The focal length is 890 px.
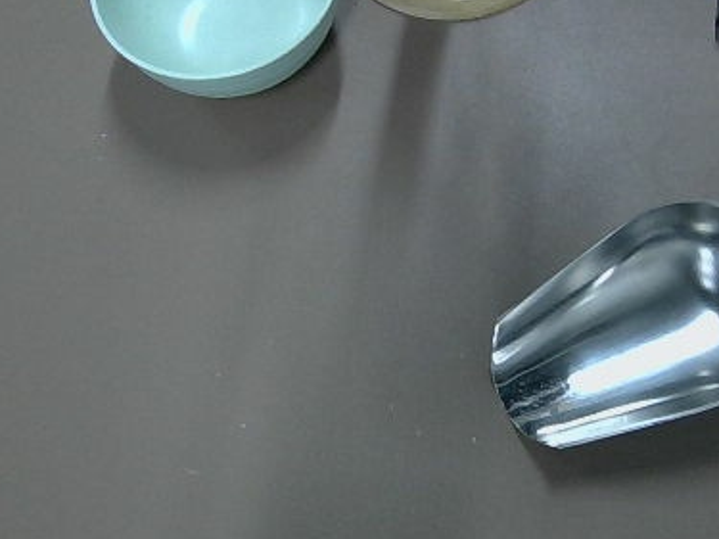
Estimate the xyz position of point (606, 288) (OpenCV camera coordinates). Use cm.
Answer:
(11.7, 0.9, 41.1)

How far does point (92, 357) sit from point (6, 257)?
0.078m

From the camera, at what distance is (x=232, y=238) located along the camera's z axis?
1.570 feet

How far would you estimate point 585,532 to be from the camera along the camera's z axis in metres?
0.401

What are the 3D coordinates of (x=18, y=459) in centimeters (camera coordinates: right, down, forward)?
(-16.9, 9.4, 45.4)

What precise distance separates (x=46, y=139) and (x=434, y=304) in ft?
0.790

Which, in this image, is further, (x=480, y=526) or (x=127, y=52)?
(x=127, y=52)

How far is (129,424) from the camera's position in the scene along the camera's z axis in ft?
1.482

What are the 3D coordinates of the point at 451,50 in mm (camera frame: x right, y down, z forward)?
(52, -123, 498)

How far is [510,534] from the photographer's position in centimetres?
40.6

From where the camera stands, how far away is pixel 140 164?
502mm

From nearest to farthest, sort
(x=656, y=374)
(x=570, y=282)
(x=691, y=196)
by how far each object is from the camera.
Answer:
(x=656, y=374)
(x=570, y=282)
(x=691, y=196)

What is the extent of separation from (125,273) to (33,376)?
0.227 feet

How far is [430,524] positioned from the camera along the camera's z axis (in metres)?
0.413

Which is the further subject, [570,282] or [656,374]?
[570,282]

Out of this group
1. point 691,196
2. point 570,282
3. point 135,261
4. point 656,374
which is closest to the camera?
point 656,374

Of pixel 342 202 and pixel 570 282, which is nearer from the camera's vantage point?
pixel 570 282

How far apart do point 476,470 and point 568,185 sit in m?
0.156

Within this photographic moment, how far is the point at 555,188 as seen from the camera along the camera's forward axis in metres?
0.461

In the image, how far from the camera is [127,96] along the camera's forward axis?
518mm

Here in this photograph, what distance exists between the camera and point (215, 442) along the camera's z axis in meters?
0.442

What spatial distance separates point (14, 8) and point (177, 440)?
28.6 cm

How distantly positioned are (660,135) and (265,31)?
0.229m
